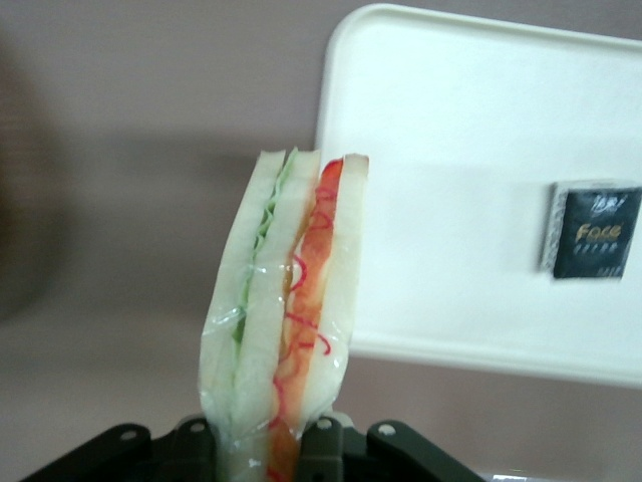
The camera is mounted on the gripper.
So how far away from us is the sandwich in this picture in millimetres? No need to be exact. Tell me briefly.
122 mm or so.
